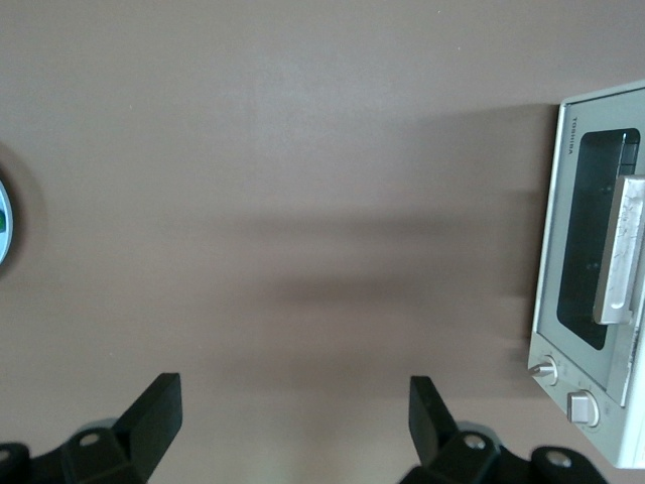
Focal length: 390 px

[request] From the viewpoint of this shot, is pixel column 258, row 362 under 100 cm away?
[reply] yes
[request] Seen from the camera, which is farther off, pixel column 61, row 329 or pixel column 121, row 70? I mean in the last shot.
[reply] Pixel column 61, row 329 is deeper.
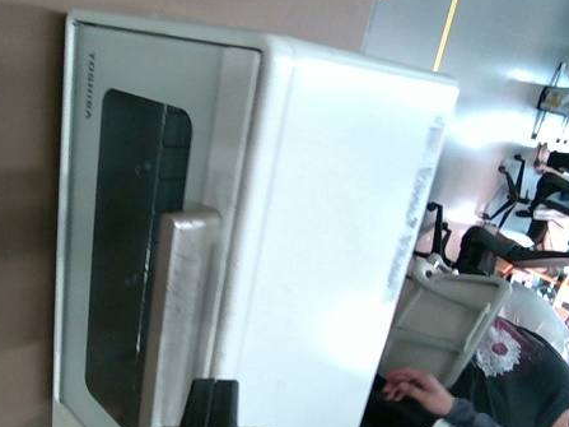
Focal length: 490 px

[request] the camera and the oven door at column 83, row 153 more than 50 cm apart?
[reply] no
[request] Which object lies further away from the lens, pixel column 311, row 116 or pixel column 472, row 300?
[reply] Pixel column 472, row 300, it's more distant.
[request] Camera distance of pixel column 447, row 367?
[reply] The depth is 129.0 cm.
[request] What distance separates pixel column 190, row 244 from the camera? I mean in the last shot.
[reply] I'd say 22.3 cm.
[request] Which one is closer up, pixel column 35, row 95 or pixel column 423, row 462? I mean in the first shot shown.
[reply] Pixel column 423, row 462 sits closer.
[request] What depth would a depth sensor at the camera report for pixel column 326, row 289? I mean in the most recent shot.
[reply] Looks like 30.3 cm.
